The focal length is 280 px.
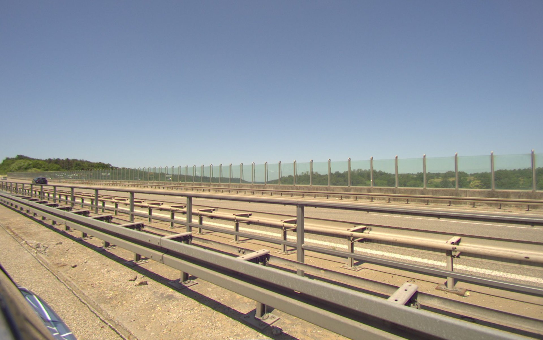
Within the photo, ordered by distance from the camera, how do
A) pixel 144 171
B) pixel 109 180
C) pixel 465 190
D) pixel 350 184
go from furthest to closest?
pixel 109 180, pixel 144 171, pixel 350 184, pixel 465 190

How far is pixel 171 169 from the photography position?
44.6 meters

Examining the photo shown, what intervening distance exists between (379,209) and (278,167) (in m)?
14.5

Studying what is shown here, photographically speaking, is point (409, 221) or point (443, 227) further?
point (409, 221)

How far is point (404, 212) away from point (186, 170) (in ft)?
110

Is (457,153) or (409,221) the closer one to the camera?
(409,221)

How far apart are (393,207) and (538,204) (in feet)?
24.8

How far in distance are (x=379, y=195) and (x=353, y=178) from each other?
132 inches

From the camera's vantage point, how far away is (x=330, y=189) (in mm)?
25978

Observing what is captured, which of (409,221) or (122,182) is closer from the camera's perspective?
(409,221)

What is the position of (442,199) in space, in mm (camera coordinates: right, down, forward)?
(11819, 1998, 19080)

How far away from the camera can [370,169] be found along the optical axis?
2363 cm

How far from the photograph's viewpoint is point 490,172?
18501mm

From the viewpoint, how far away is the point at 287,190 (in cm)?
2926

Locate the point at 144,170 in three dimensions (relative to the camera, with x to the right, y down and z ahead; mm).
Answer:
(-22383, 330, 51404)

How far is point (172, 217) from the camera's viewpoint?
11022 millimetres

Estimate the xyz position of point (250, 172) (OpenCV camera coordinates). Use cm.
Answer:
(-190, 40, 3299)

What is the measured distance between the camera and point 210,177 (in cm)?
3807

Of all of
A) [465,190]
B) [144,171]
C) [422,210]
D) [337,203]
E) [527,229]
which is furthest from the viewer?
[144,171]

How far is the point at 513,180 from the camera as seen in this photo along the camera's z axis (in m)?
17.8

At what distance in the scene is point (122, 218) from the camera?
9816 millimetres

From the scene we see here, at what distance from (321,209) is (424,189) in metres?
9.96

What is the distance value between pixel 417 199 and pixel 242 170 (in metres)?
19.8
